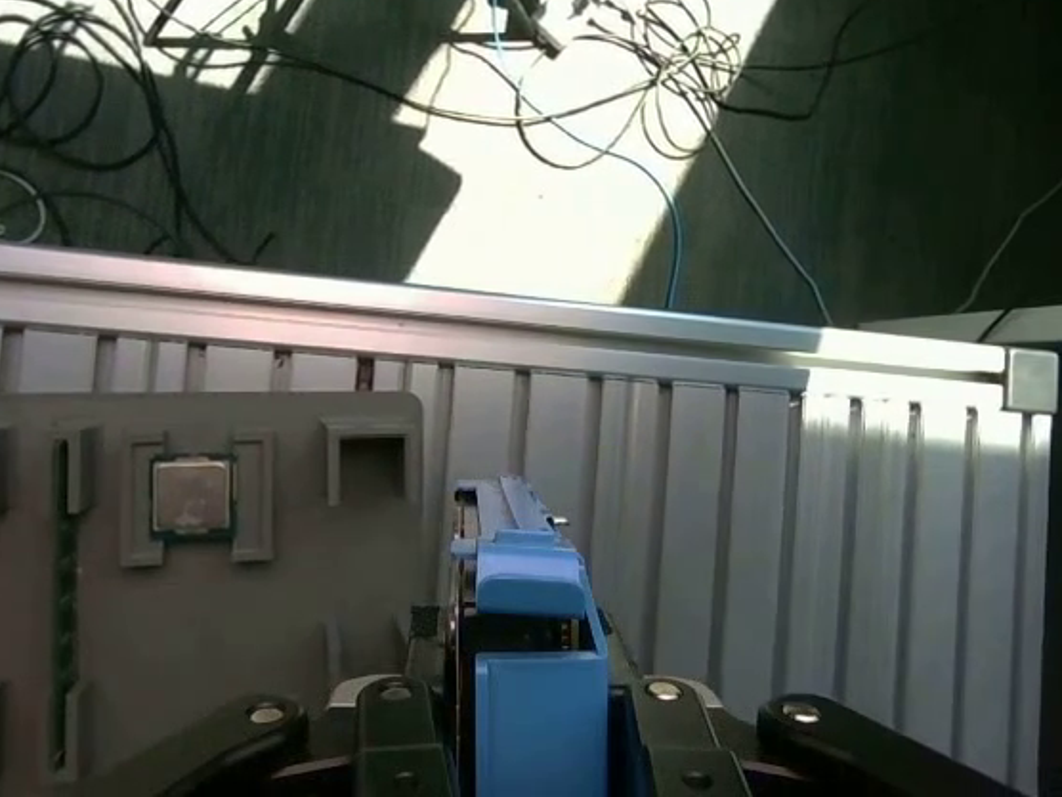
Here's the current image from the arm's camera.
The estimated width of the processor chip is 1.3 inches.
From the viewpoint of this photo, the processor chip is 13.1 inches away.
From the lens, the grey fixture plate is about 12.7 inches away.
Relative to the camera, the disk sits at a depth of 4.9 inches.
